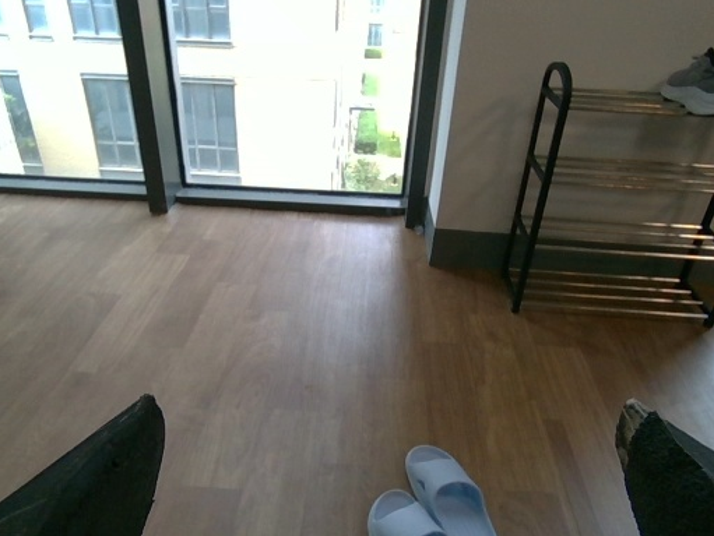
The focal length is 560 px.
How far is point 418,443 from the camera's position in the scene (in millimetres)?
886

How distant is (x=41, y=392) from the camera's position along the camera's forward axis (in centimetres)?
95.8

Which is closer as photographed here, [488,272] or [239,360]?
[239,360]

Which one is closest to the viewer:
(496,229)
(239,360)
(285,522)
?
(285,522)

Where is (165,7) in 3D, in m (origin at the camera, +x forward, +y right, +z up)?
(1.687, -0.575, 0.782)

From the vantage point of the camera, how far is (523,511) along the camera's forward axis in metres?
0.781

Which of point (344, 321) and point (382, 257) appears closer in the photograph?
point (344, 321)

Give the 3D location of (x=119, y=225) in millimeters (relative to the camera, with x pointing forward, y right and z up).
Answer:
(1607, -693, 124)

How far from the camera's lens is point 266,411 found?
3.080 ft

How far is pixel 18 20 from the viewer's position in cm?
173.2

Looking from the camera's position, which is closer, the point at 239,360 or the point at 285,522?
the point at 285,522

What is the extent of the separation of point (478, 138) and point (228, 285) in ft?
2.179

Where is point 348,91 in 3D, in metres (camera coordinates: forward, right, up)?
(1.801, -0.028, 0.559)

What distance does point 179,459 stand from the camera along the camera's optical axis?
2.746 feet

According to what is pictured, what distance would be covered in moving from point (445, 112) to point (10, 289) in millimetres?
1106

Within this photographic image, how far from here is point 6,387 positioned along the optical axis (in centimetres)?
96.9

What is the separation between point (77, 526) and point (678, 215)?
5.011 feet

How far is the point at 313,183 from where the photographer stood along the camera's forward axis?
1.934 meters

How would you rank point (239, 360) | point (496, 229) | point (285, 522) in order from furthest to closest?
point (496, 229), point (239, 360), point (285, 522)

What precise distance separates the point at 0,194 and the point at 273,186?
0.895m

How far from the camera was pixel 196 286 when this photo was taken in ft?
4.278

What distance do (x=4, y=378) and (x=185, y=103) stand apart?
3.718 ft

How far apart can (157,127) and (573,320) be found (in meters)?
1.301
